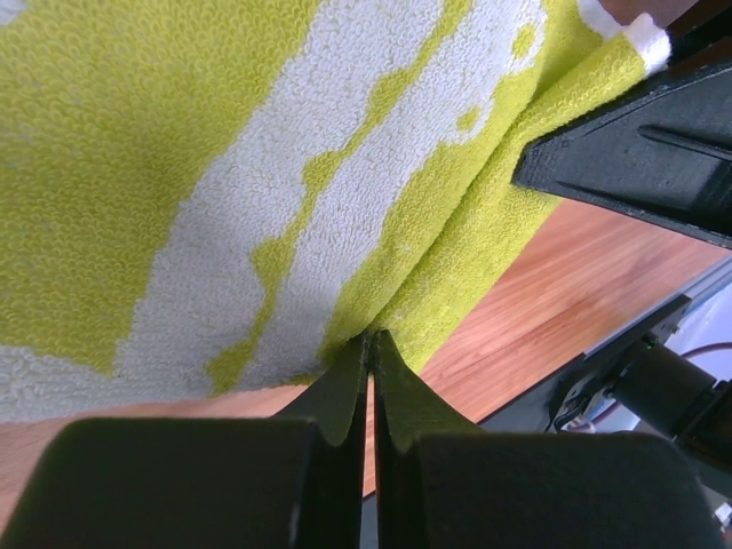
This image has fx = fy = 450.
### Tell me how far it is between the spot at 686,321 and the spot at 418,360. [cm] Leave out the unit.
46.6

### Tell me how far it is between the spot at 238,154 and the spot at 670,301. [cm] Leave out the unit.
45.1

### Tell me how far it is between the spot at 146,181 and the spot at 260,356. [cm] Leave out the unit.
5.8

